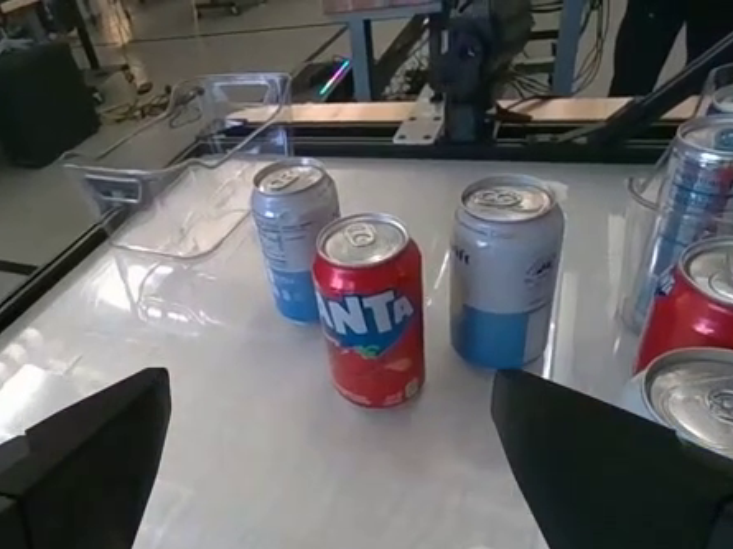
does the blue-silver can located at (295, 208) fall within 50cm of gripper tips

Yes

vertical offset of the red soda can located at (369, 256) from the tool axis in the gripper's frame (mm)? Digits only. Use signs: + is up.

-22

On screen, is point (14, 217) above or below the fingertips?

Above

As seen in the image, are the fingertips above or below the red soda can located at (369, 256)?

Below

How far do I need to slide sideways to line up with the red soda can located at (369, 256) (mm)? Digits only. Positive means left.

-33

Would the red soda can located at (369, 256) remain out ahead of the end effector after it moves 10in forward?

No

